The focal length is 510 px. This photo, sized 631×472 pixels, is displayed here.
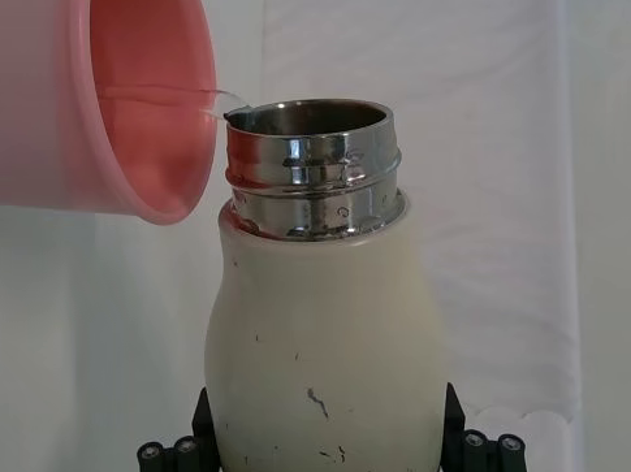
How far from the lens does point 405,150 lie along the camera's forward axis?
491 millimetres

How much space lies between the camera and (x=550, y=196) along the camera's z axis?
1.553 ft

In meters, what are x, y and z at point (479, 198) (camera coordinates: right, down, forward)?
(0.153, -0.035, 0.480)

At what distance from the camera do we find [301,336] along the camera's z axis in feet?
0.39

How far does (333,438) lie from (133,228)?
0.18m

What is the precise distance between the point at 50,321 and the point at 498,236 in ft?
1.28

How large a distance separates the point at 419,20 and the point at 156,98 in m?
0.42

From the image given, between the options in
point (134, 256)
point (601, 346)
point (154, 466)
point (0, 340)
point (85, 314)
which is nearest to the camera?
point (154, 466)

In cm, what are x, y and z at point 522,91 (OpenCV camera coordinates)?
(19.5, -13.7, 48.4)

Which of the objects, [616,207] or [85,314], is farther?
[616,207]

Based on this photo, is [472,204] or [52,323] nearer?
[52,323]

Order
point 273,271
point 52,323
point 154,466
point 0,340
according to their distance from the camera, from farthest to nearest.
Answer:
point 52,323
point 0,340
point 154,466
point 273,271

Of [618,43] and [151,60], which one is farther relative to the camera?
[618,43]

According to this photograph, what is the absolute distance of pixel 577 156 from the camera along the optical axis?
54.5 cm

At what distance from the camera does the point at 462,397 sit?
461 mm

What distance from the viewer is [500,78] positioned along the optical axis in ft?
1.60

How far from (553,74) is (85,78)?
0.49 m

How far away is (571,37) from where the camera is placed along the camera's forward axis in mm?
559

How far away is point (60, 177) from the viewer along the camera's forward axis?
0.327 ft

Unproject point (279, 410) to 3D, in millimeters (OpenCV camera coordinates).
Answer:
(-9, 43, 125)

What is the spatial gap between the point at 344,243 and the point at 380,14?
454mm

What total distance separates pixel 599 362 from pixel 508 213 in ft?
0.62

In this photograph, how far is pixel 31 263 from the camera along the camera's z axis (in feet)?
0.61
